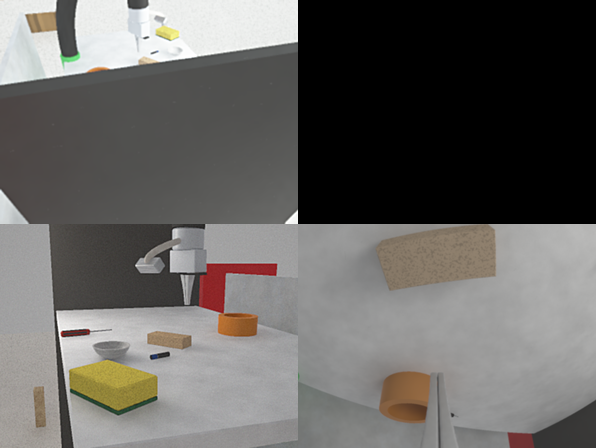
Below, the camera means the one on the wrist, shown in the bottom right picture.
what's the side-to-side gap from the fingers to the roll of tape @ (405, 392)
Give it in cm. Left 3.8 cm
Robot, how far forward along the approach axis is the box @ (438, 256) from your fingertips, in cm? 6.3 cm
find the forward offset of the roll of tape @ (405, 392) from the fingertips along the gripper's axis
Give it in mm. 51 mm
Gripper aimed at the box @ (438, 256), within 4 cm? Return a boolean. False
